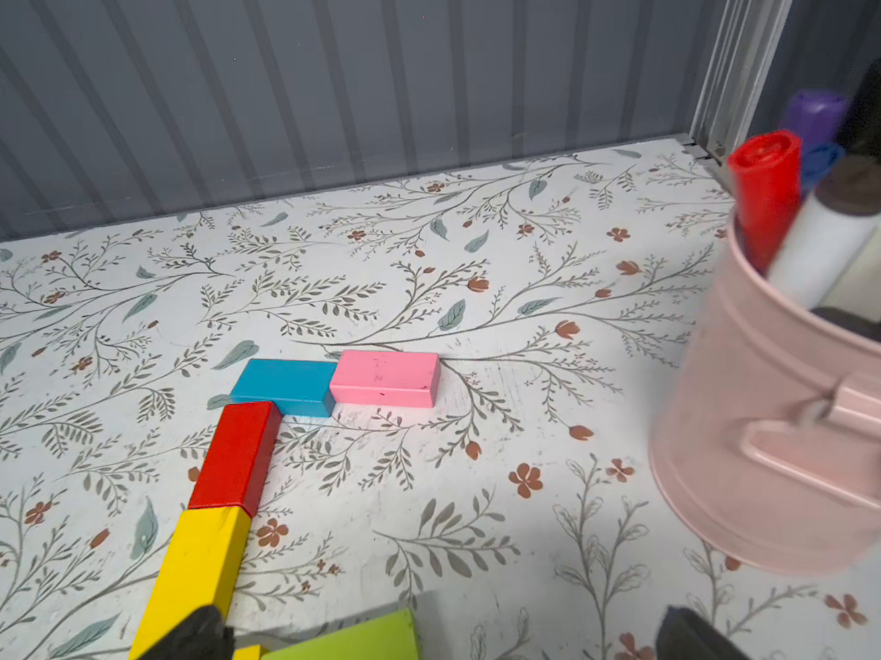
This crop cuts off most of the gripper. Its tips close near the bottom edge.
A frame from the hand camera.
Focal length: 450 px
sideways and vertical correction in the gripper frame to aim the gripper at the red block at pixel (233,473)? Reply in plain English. In the tool frame, pointing the fingers straight at the red block at pixel (233,473) calls for a shift of 11.0 centimetres left and 5.4 centimetres down.
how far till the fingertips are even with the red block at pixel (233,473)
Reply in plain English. The forward distance from the fingertips along the tool axis to the red block at pixel (233,473) is 12.0 centimetres.
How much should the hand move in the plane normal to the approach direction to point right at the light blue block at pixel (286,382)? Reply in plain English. The in-plane displacement from the gripper axis to the light blue block at pixel (286,382) amounts to 9.7 centimetres left and 3.3 centimetres down.
